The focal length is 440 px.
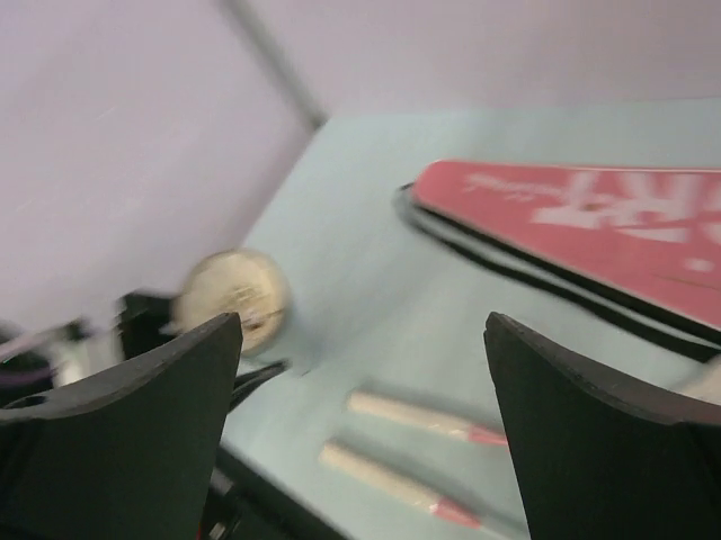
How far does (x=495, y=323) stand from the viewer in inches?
5.59

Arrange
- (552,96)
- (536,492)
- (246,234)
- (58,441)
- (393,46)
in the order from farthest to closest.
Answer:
(246,234)
(393,46)
(552,96)
(536,492)
(58,441)

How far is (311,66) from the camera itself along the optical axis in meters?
0.911

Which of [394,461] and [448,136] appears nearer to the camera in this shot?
[394,461]

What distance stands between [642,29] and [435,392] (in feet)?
1.730

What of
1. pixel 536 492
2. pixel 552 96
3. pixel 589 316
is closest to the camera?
pixel 536 492

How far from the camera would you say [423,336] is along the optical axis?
0.588m

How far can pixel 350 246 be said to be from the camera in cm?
74.1

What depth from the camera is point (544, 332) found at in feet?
1.686

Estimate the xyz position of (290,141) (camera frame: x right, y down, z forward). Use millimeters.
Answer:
(-176, -308, 1026)

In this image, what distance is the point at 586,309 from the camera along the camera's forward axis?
1.654 feet

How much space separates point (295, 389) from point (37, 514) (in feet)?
1.955

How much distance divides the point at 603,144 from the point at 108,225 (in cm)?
80.3

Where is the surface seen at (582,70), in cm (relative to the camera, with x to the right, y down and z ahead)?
(31.7, -29.6, 63.6)

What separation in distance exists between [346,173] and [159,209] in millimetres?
360

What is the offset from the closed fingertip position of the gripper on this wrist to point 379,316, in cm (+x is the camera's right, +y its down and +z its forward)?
(2.1, 4.6, 48.9)

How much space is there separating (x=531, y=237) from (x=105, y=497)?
569mm

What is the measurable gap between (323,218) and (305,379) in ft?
1.006

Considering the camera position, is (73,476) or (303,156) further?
(303,156)

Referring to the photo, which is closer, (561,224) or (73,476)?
(73,476)

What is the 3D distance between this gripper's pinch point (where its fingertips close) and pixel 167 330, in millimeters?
283

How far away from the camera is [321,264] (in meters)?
0.753

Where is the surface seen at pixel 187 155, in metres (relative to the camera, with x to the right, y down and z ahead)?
(-0.345, -0.227, 0.849)

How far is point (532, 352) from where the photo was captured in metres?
0.108

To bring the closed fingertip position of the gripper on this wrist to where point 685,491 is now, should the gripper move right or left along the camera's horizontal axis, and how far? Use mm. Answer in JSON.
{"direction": "right", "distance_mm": 44}

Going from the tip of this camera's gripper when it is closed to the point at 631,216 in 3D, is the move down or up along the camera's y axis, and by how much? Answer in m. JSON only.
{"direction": "up", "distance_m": 0.085}

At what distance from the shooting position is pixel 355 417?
571 millimetres
